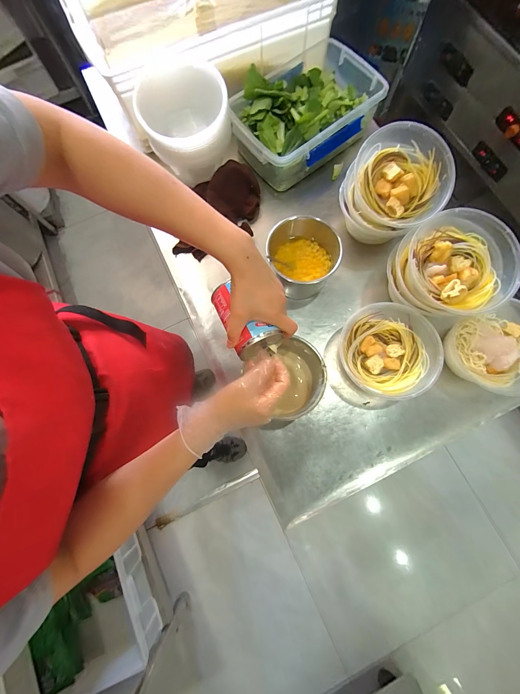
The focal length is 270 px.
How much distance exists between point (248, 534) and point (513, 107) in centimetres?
181.0

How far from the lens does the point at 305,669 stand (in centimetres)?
106.5

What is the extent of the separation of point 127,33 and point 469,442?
1.909 metres

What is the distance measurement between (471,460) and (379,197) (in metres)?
1.393

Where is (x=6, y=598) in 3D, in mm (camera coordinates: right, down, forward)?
(-178, 176, 193)

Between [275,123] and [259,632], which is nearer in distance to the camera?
[275,123]

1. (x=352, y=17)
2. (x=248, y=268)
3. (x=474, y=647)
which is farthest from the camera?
(x=474, y=647)

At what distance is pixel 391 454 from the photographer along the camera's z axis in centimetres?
48.7

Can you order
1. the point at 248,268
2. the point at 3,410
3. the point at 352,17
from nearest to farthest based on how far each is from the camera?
the point at 3,410 < the point at 248,268 < the point at 352,17

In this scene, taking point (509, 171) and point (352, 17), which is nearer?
point (352, 17)

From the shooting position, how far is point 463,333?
0.506 m

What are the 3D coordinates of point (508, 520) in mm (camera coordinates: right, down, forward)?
(1127, 784, 1245)

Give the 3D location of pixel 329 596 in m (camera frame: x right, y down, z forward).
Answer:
(0.301, 1.081, 1.190)

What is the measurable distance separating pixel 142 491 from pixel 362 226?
0.550m

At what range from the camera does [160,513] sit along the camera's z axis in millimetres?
1195

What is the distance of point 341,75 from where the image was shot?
0.627 metres

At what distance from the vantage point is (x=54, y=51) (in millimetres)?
1314

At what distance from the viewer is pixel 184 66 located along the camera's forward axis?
515 millimetres

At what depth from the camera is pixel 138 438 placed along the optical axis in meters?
0.401

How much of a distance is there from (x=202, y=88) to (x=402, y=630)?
1.903m

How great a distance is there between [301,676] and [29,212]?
91.47 inches

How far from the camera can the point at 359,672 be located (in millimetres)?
1053
